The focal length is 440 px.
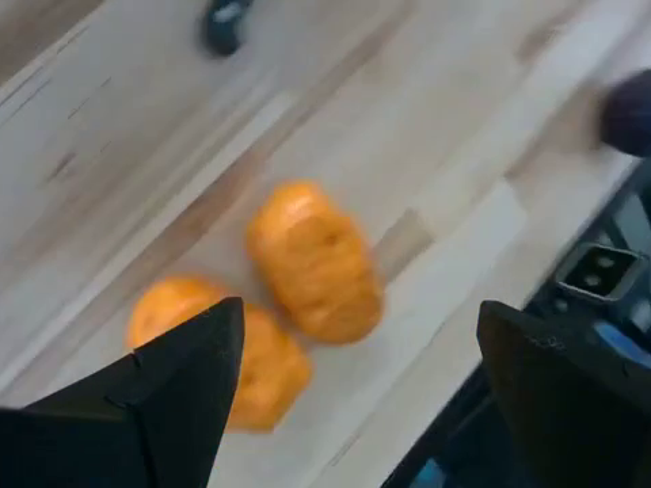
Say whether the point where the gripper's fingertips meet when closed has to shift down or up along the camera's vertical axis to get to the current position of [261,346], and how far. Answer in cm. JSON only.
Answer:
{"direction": "down", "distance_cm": 2.6}

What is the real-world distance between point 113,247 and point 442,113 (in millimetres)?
204

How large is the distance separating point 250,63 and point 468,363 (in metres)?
0.253

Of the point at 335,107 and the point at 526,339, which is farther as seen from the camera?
the point at 335,107

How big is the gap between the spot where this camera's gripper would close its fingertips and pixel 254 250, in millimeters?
105

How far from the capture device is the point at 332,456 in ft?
0.936

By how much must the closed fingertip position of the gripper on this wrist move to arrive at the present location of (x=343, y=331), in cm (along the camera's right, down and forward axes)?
(0.0, 2.4, 11.1)

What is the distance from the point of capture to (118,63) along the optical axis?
0.194 m

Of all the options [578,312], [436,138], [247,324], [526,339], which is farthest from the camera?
[578,312]

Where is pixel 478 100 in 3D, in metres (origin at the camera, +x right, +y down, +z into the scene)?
(0.099, -0.093, 0.285)

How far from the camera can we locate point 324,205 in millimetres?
201

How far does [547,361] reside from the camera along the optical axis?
0.078 metres

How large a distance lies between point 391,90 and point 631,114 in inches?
7.18

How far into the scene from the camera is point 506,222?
0.316 metres

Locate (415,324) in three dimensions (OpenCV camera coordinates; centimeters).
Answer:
(6.1, 5.4, 29.6)

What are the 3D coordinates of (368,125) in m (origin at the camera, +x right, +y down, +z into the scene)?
(0.025, -0.068, 0.254)

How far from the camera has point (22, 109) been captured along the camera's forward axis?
182 millimetres

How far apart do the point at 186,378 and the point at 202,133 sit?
0.547 ft

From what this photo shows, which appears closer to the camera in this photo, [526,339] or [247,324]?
[526,339]

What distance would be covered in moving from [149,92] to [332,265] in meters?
0.116

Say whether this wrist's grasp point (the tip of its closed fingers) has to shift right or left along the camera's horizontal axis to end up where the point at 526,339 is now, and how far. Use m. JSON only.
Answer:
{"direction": "right", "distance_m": 0.029}

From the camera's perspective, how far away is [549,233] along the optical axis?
1.110ft

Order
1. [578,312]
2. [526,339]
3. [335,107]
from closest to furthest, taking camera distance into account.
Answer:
[526,339], [335,107], [578,312]

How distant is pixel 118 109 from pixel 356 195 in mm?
131

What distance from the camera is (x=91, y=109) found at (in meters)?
0.193

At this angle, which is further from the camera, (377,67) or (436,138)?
(436,138)

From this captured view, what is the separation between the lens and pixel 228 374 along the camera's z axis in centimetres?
9.3
